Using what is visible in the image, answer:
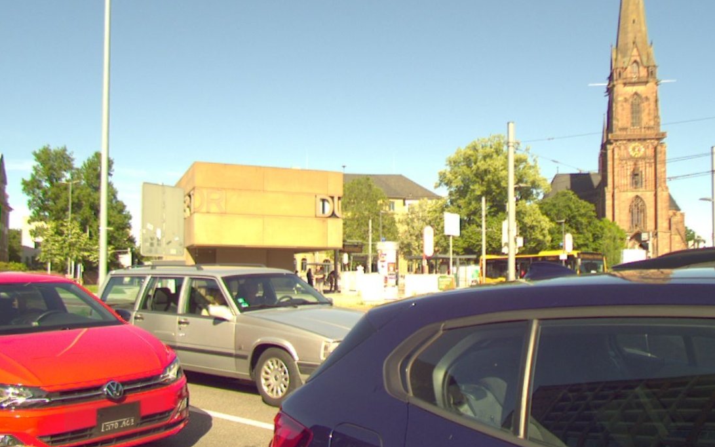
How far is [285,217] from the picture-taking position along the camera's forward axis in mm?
39637

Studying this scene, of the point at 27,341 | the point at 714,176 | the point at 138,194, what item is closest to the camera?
the point at 27,341

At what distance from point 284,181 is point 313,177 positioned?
1.85 metres

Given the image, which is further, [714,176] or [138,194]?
[714,176]

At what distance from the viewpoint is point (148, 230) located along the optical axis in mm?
14750

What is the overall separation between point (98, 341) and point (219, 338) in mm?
2343

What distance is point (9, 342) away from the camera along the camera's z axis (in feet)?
15.4

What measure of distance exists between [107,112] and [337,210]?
25.0m

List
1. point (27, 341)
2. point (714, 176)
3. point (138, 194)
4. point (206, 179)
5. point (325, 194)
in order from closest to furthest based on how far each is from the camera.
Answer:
point (27, 341), point (138, 194), point (714, 176), point (206, 179), point (325, 194)

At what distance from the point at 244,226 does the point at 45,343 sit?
112 ft

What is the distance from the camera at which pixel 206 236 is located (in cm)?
3783

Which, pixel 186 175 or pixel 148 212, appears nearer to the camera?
pixel 148 212

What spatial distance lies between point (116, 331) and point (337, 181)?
35929mm

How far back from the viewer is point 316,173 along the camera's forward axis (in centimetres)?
4056

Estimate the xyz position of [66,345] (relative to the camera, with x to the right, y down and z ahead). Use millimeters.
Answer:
(-2095, 852, 4712)

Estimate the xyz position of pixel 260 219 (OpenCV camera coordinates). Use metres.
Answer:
(-5.77, -0.19, 39.10)

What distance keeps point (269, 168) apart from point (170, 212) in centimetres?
2466

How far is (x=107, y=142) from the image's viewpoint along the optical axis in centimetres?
1665

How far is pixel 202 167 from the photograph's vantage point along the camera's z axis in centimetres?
3804

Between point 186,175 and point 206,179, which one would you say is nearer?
point 206,179

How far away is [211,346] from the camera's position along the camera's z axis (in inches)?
283

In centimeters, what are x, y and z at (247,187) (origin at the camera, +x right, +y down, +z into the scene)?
(-647, -208, 3888)

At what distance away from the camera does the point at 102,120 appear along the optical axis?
16.6 m
